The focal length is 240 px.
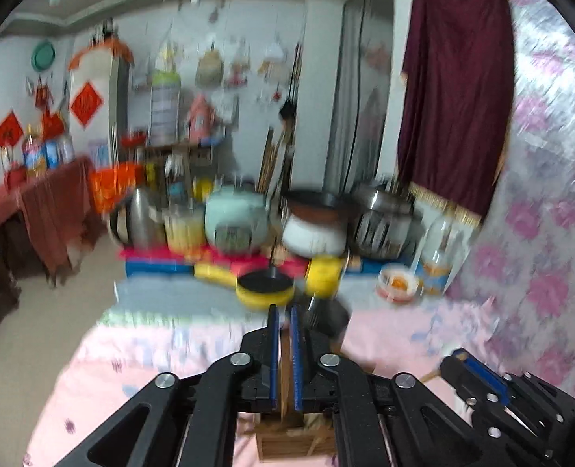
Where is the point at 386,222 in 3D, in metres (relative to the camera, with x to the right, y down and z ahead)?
(0.327, -0.039, 0.752)

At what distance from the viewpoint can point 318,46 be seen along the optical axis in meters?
1.578

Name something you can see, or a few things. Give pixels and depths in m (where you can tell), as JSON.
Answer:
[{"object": "slatted wooden utensil holder", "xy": [291, 440], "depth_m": 0.201}, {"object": "soy sauce bottle", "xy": [323, 287], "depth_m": 0.236}, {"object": "wooden chopstick", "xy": [285, 377]}]

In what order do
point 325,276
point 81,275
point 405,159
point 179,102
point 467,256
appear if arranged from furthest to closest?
point 179,102 > point 81,275 > point 405,159 > point 467,256 > point 325,276

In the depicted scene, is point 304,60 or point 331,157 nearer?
point 304,60

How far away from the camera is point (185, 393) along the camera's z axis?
0.198ft

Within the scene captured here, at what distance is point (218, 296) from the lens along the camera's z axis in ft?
2.006

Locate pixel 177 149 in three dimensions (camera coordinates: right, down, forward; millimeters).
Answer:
(-862, -680, 1703)

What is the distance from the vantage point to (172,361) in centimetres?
37.4

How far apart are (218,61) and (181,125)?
0.672 meters

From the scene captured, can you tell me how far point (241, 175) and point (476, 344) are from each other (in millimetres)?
2187

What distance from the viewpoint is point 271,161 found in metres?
2.151

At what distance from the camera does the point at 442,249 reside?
24.68 inches

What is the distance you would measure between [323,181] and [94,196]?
195.1 cm

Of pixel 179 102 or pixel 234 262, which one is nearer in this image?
pixel 234 262

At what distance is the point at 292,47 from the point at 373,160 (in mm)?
1279

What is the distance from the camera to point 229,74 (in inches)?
69.18

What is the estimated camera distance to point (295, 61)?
1.728 metres
